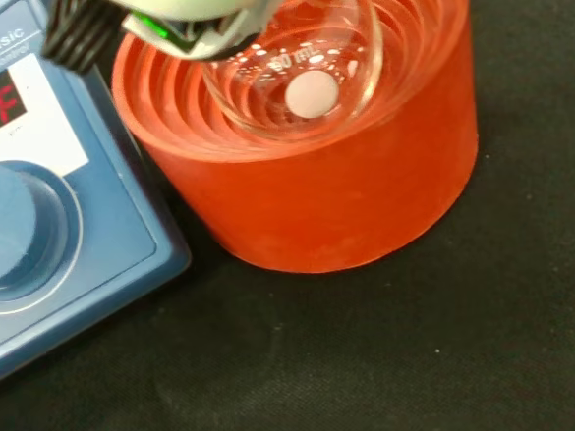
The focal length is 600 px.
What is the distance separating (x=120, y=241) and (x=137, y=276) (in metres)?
0.010

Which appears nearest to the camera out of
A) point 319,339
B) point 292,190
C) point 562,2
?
point 292,190

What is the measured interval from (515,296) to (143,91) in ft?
0.365

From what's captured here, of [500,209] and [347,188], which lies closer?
[347,188]

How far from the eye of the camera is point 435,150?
0.486 ft

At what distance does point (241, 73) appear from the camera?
0.510 ft

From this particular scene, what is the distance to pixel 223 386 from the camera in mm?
161

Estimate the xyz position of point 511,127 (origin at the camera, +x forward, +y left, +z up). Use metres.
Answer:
(0.179, -0.067, 0.026)

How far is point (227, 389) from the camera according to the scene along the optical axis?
16.0cm

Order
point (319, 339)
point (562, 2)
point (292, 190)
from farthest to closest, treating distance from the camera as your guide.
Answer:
1. point (562, 2)
2. point (319, 339)
3. point (292, 190)

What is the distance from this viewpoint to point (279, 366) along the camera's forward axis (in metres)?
0.160

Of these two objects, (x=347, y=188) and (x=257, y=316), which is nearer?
(x=347, y=188)

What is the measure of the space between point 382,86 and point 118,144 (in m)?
0.072

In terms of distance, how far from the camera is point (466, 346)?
14.9cm

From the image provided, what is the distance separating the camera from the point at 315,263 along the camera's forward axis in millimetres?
165

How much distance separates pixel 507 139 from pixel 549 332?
0.060m

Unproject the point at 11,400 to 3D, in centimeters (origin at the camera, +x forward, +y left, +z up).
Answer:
(17.6, 7.9, -5.3)

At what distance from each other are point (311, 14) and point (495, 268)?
81mm

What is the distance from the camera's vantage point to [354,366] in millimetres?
154

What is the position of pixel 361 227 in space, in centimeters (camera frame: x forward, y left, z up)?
(15.3, -1.9, -0.3)

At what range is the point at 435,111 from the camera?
0.139 meters

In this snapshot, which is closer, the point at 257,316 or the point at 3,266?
the point at 3,266

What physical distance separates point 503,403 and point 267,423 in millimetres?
57
